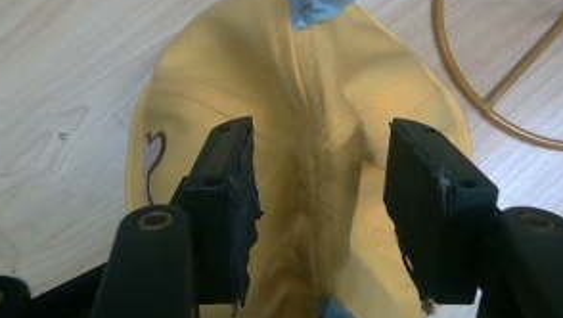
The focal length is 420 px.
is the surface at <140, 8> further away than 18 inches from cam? No
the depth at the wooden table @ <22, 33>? 9.6 inches.
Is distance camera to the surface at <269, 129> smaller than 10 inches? Yes
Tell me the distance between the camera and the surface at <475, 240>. That's 3.0 inches.
